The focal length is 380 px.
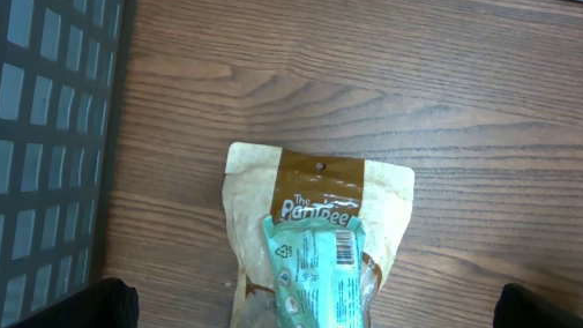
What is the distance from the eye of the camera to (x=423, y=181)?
308mm

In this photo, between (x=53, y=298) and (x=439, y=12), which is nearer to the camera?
(x=53, y=298)

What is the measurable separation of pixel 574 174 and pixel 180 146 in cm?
33.2

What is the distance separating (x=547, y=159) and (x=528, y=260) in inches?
3.37

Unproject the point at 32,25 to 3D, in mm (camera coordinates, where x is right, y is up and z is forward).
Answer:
(-130, 69, 195)

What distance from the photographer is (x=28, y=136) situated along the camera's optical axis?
201 mm

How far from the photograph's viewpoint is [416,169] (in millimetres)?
309

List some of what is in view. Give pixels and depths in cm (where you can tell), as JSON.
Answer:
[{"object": "snack pouch", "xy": [316, 266], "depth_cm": 26.3}, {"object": "dark mesh basket", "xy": [21, 133]}]

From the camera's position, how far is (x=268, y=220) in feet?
0.92

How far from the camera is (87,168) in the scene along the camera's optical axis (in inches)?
10.42

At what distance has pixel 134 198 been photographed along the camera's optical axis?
1.068 feet

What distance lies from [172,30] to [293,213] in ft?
0.62

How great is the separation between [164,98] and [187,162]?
0.06 metres

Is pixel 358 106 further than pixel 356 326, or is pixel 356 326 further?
pixel 358 106

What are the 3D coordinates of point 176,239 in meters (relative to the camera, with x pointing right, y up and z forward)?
(-0.097, -0.064, 0.322)

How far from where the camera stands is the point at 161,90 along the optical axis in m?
0.33

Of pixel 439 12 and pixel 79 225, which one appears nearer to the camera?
pixel 79 225

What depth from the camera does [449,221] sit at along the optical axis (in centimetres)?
30.6
